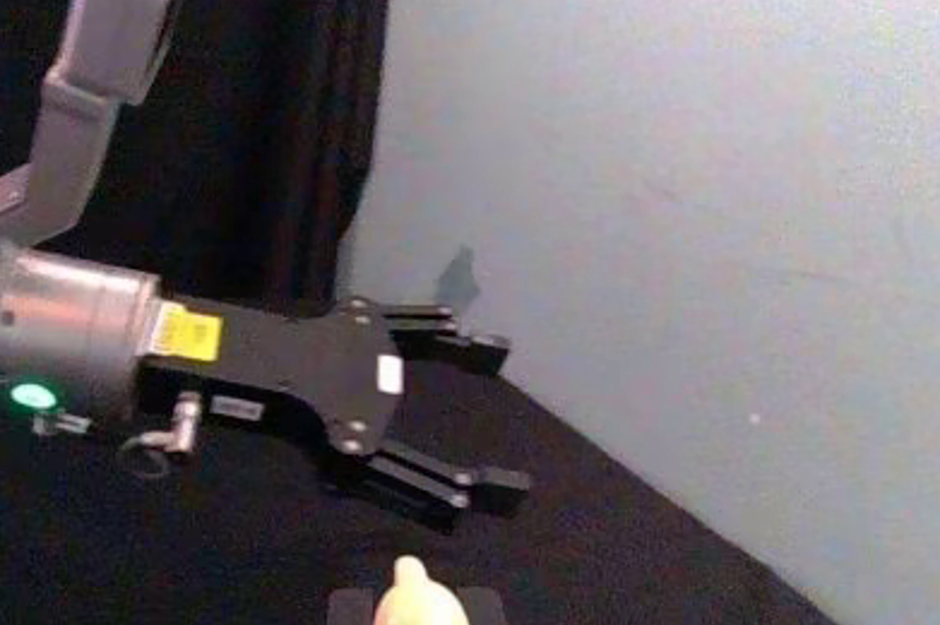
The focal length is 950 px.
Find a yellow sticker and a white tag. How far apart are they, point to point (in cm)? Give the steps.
Yellow sticker: at (186, 335), depth: about 35.5 cm
White tag: at (388, 371), depth: about 36.6 cm
Offset in the image plane: about 7.7 cm
Depth offset = 36.6 - 35.5 = 1.1 cm
Total distance = sqrt(offset in the image plane^2 + depth offset^2) = sqrt(7.7^2 + 1.1^2) = 7.8 cm
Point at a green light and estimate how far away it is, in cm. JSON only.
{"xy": [30, 395], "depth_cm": 34.4}
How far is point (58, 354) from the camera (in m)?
0.336
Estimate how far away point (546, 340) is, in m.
0.735
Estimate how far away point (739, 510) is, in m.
0.569
